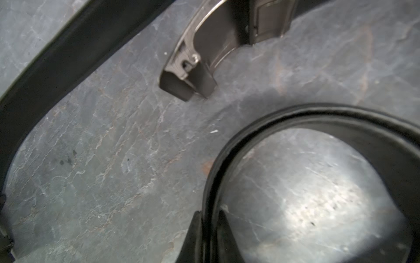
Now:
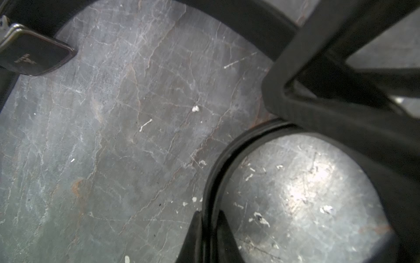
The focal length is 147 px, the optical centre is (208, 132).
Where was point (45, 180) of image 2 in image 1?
[160, 143]
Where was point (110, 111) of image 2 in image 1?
[305, 83]
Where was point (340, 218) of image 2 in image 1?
out of view
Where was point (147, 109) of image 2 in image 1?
[379, 99]
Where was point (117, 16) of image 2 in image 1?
out of view
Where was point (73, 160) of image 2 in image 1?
[215, 131]
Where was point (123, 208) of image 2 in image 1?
[286, 218]
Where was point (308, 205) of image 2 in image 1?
out of view
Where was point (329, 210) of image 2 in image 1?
out of view
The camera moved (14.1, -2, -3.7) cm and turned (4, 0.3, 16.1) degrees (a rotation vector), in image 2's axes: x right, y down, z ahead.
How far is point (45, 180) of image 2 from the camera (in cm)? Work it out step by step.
Match in image 1: (160, 143)
Lens distortion: small
With the camera's turn undone = (160, 143) rotated by (-4, -0.3, -16.1) degrees = (165, 166)
Shift in x = 165 - 45 = 120 px
Pixels from centre = 165 - 208 = -43 px
Depth = (focal length × move right - pixels from centre × move ahead) / shift = (147 × 14.1 - (-43) × (-3.7)) / 120 = (2072.7 - 159.1) / 120 = 1913.6 / 120 = 15.9 cm
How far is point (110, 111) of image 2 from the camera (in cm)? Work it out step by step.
Match in image 1: (305, 83)
Lens distortion: small
With the camera's turn undone = (305, 83) rotated by (-4, -0.3, -16.1) degrees = (286, 70)
Shift in x = 286 - 110 = 176 px
Pixels from centre = 286 - 208 = 78 px
Depth = (focal length × move right - pixels from centre × move ahead) / shift = (147 × 14.1 - 78 × (-3.7)) / 176 = (2072.7 - (-288.6)) / 176 = 2361.3 / 176 = 13.4 cm
